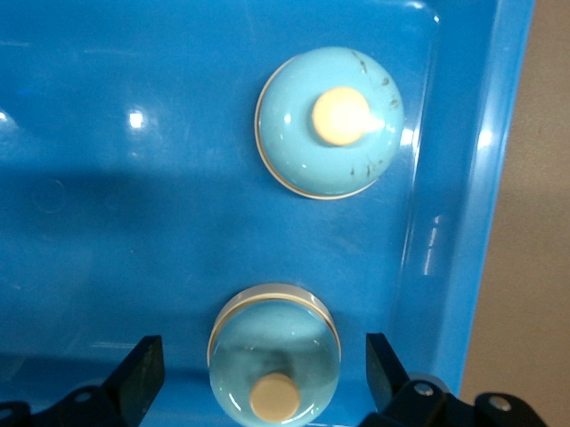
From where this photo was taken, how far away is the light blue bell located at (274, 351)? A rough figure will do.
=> 14 centimetres or so.
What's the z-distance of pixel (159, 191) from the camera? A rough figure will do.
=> Estimated at 16 centimetres.
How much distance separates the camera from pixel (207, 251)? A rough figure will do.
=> That's 17 centimetres.
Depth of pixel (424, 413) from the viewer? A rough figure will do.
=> 9 centimetres from the camera.
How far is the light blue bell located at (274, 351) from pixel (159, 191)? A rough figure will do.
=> About 9 centimetres.
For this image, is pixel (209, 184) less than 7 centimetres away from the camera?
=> No.
